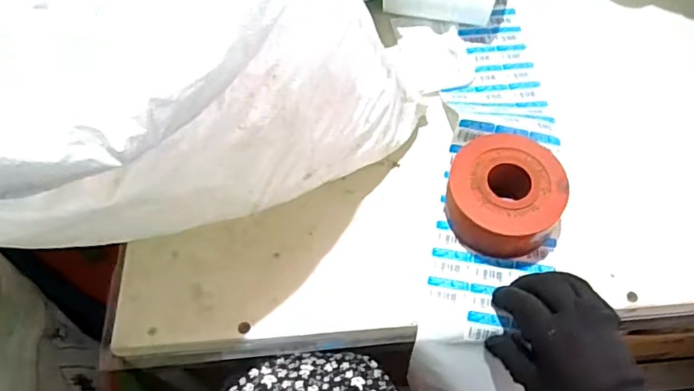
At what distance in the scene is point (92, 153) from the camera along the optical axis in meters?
0.28

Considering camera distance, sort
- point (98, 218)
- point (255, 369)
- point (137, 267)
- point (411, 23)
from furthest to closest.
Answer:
point (411, 23)
point (137, 267)
point (255, 369)
point (98, 218)

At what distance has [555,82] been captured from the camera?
1.829 feet

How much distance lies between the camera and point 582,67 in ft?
1.87

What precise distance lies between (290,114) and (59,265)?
0.56 m

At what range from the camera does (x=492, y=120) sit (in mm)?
498

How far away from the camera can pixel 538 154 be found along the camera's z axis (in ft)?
1.48

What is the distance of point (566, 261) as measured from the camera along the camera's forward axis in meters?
0.45

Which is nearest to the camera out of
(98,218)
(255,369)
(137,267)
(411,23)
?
(98,218)

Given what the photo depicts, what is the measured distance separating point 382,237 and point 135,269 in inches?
7.92

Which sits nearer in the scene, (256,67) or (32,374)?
(256,67)

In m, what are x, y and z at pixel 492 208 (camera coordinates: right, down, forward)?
(0.118, 0.011, 0.432)

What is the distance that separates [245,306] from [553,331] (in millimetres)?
239

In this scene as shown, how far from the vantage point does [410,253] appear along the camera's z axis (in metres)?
0.46

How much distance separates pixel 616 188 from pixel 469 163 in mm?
152

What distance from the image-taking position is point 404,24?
1.968 feet

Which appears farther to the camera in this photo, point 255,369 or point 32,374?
point 32,374

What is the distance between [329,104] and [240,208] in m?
0.10

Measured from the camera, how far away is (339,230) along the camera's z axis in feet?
1.57

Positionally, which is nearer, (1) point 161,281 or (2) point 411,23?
(1) point 161,281

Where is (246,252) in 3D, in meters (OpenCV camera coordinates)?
(-0.082, 0.049, 0.472)

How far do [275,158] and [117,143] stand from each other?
0.13 m

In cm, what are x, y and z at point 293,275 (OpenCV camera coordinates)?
(-4.3, 6.7, 46.3)
